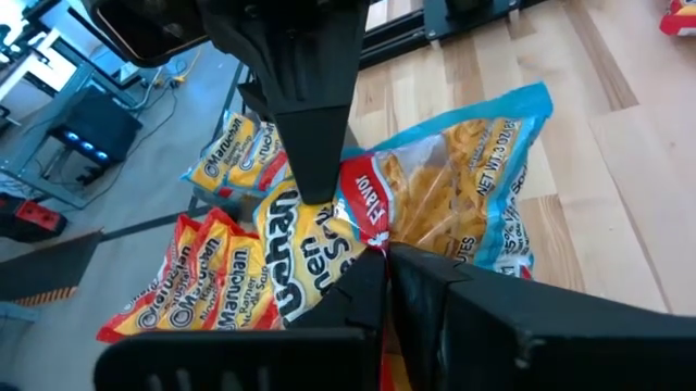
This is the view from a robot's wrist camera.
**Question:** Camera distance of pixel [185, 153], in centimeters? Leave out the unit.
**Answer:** 249.5

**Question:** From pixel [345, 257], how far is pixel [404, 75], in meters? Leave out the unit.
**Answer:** 0.468

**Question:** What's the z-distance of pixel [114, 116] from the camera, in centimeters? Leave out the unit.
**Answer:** 303.4

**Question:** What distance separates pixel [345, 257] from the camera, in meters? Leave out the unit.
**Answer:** 0.112

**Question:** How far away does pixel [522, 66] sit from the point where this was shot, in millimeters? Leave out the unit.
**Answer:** 427

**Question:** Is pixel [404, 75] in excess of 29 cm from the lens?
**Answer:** yes

